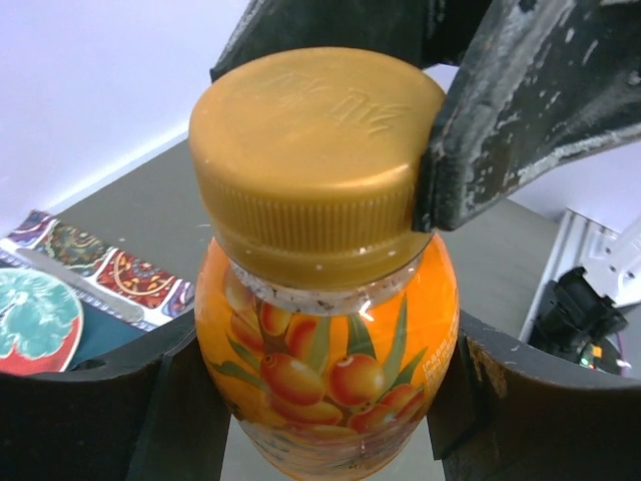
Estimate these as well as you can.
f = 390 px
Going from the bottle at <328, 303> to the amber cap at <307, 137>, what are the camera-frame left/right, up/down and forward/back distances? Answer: Left by 0.003 metres; up by 0.025 metres; back by 0.016 metres.
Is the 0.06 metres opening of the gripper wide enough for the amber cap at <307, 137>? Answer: Yep.
